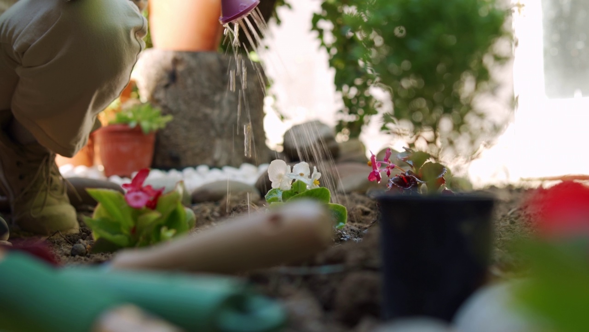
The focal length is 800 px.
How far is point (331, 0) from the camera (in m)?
2.10
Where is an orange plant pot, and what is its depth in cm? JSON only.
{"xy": [124, 149], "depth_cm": 186.9}
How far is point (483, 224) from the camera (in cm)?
69.0
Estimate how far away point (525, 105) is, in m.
1.83
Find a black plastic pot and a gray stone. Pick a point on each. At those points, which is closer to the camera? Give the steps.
Black plastic pot: at (433, 252), depth ≈ 68.6 cm
Gray stone: at (202, 109), depth ≈ 187.0 cm
Compare the depths: 68.6 < 187.0
Closer to the camera: black plastic pot
